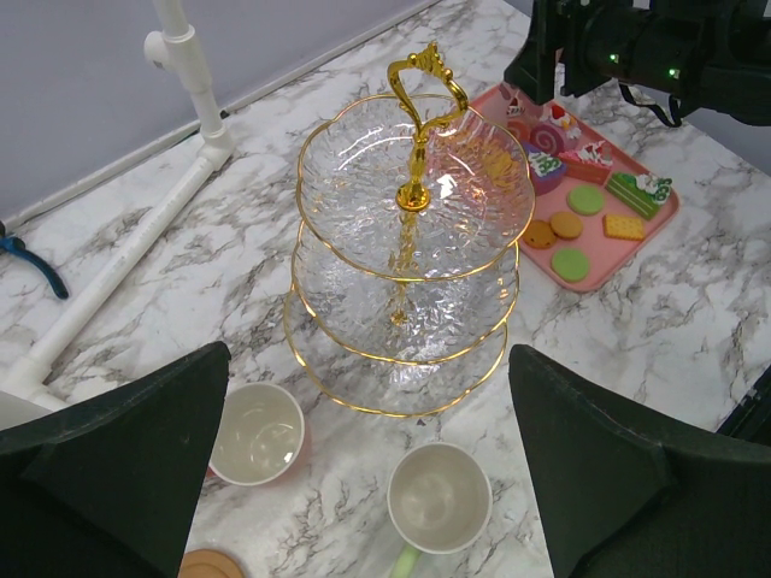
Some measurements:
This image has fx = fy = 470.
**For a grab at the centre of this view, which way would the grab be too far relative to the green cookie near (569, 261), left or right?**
left

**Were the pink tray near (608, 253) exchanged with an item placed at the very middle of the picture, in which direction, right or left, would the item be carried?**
right

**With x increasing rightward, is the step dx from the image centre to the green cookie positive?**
yes

